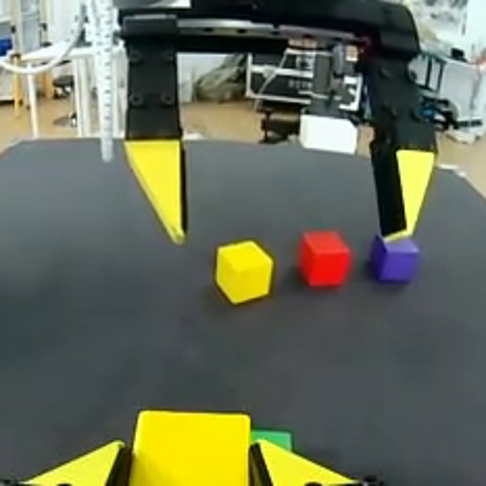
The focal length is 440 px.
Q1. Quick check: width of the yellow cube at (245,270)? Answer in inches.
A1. 1.6 in.

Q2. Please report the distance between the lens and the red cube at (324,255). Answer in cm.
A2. 32.5 cm.

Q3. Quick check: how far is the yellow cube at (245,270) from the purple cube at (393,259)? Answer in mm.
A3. 130 mm.

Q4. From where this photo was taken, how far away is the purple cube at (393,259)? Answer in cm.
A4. 33.8 cm.

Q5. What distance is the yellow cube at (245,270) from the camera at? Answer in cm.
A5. 30.7 cm.

